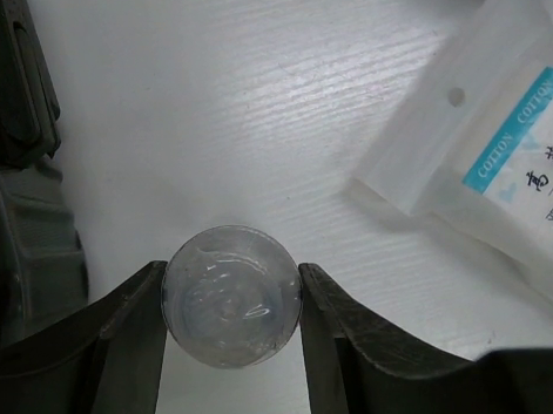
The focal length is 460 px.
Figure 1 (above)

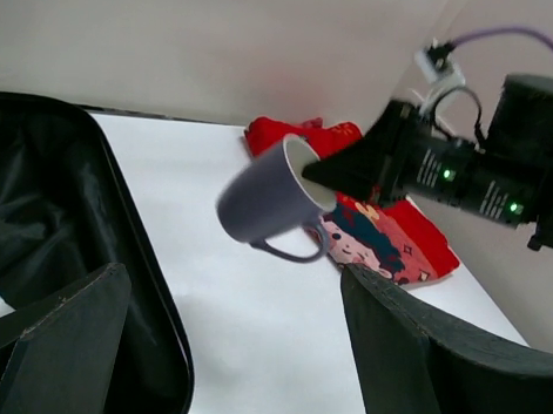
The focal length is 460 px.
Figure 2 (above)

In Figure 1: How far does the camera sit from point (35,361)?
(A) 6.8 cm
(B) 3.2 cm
A
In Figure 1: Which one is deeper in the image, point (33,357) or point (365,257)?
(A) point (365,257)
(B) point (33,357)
A
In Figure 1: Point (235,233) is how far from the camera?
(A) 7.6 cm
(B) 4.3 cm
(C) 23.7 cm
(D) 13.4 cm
D
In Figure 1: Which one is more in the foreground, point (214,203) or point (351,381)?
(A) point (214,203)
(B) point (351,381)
B
